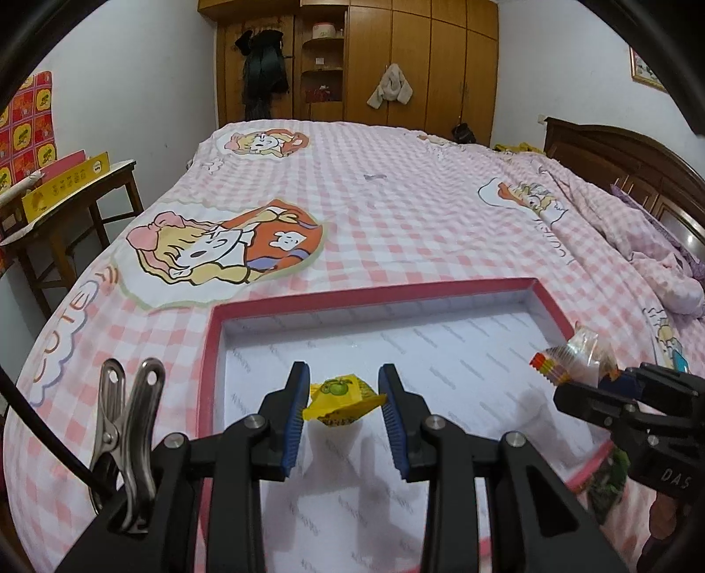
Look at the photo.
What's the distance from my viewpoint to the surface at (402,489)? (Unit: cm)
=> about 12.3 cm
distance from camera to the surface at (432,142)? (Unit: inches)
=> about 35.4 in
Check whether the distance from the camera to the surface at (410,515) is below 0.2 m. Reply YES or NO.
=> YES
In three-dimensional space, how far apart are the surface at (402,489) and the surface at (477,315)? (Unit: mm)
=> about 156 mm
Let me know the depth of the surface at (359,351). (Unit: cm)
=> about 18.6 cm
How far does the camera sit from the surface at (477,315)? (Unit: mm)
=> about 215 mm
